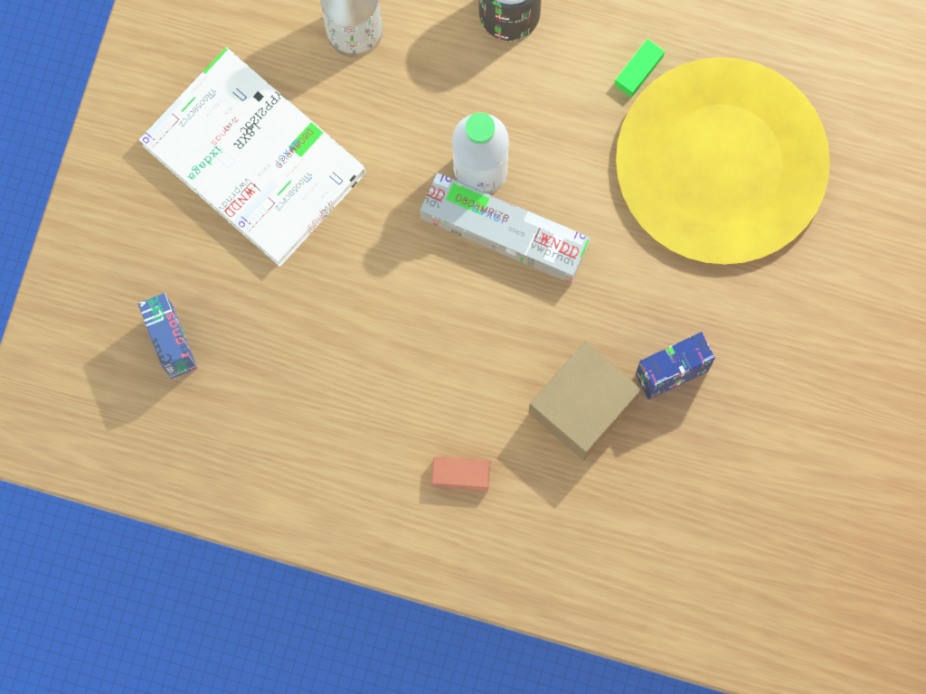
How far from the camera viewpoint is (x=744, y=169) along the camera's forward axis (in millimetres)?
2698

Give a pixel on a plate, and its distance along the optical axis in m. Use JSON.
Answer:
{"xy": [722, 160], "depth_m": 2.700}

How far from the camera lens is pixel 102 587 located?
326.7cm

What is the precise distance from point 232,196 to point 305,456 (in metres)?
0.289

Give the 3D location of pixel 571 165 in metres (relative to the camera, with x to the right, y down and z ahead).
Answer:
(0.118, -0.196, 2.705)

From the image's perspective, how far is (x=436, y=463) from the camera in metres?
2.623

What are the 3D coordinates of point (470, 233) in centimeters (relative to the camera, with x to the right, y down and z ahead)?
(0.8, -12.0, 265.8)

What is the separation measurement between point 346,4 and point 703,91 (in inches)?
16.06

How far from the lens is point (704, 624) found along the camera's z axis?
8.576 ft

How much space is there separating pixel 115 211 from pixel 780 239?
715mm

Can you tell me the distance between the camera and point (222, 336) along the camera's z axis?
2.675 m

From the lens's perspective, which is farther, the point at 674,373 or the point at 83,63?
the point at 83,63

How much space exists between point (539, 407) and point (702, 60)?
429mm

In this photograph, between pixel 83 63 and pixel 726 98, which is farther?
pixel 83 63

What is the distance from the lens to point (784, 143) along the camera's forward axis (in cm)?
270.1

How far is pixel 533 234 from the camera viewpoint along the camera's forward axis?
2.650 metres

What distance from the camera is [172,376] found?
8.715 feet
